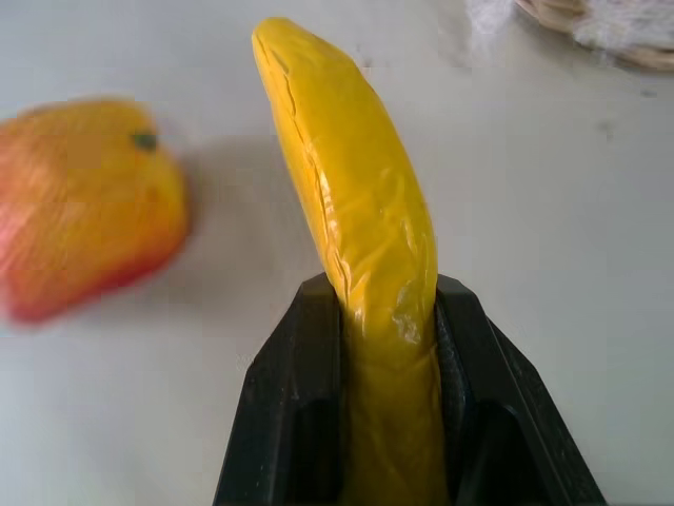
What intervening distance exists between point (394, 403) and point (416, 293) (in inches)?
0.71

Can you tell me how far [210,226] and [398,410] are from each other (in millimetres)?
101

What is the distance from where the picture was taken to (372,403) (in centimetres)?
6.6

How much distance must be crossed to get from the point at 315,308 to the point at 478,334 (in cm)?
2.7

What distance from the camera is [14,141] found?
0.361ft

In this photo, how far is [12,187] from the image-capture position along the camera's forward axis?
0.108 metres

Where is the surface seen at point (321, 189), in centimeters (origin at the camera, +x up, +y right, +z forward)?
(1.2, -0.3, 7.8)

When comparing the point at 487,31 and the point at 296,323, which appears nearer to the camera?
the point at 296,323

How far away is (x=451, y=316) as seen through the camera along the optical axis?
0.070 metres

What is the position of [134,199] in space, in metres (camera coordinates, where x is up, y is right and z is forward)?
(0.016, -0.059, 0.120)

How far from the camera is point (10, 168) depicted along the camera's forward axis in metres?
0.109

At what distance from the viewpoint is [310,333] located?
6.6cm

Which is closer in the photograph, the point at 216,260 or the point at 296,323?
the point at 296,323

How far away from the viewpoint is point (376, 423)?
0.065 metres

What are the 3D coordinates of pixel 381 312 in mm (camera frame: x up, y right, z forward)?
(-9, 7, 68)

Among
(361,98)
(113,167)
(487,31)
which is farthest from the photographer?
(487,31)

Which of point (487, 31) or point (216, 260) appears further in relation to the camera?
point (487, 31)

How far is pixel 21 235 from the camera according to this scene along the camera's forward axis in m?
0.108

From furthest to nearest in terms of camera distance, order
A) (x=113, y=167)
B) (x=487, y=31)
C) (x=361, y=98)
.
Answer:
(x=487, y=31), (x=113, y=167), (x=361, y=98)

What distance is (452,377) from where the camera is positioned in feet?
0.210

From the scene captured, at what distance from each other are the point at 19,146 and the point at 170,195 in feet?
0.131

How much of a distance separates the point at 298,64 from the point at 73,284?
89 mm
